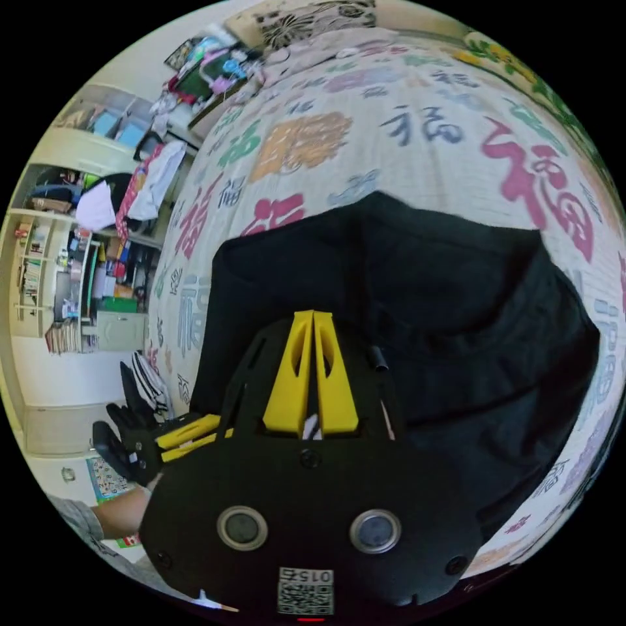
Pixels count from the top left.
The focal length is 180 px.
Figure out whether the point at (403, 390) or the point at (244, 286) is nearer the camera. Reply in plain English. The point at (403, 390), I think.
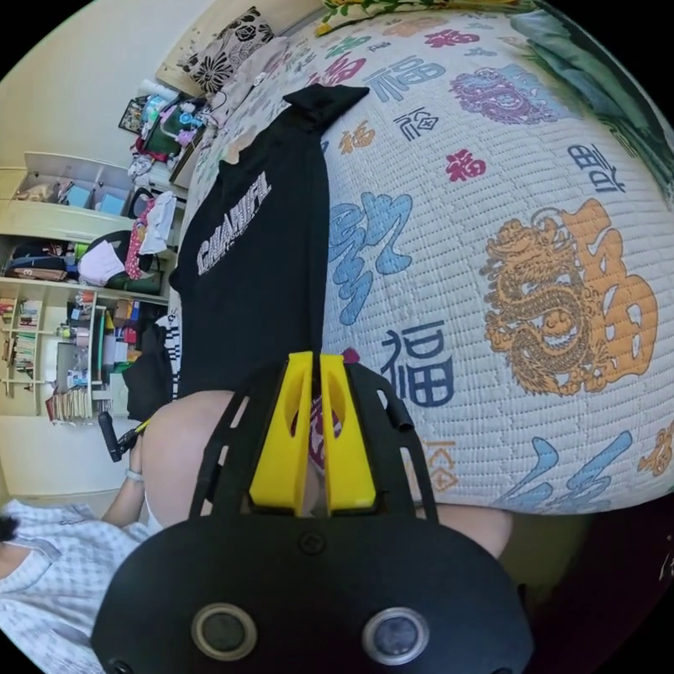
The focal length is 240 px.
Figure out whether the point at (179, 286) or the point at (280, 178) is nearer the camera. Reply in plain English. The point at (280, 178), I think.
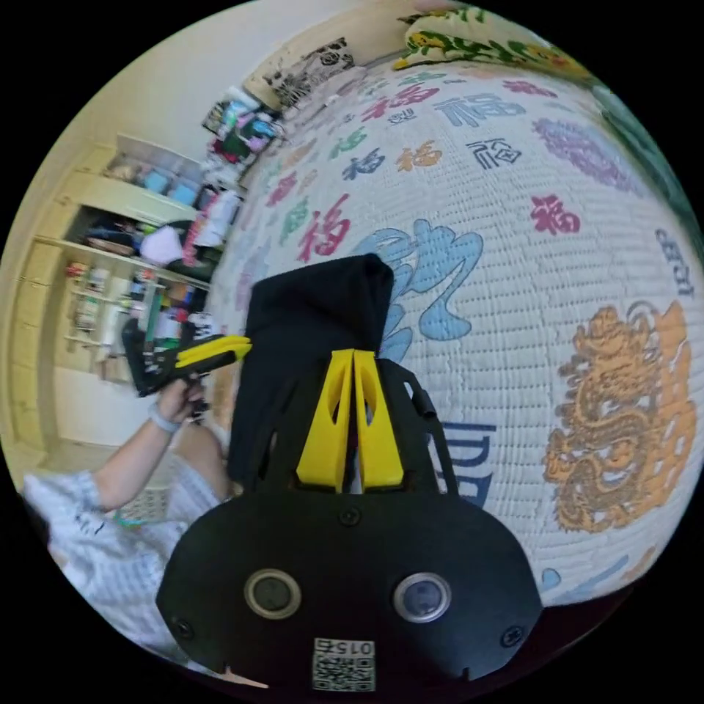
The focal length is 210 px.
Figure out whether the point at (505, 403) or the point at (404, 455) is nearer the camera. Reply in plain English. The point at (404, 455), I think.
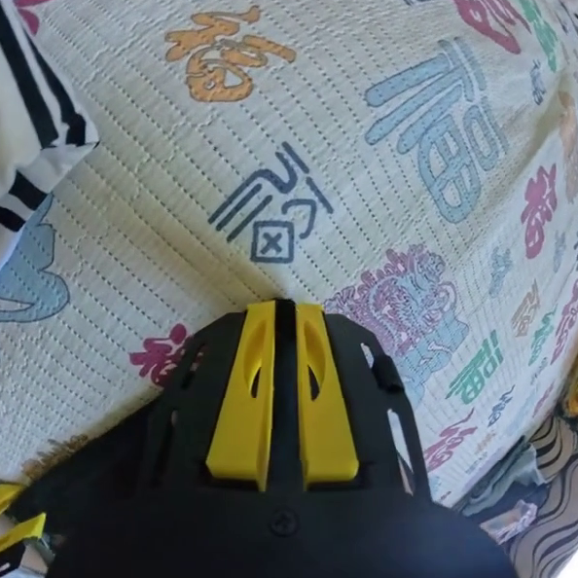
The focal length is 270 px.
Figure out whether the point at (463, 479) or the point at (206, 245) is nearer the camera. Reply in plain English. The point at (206, 245), I think.
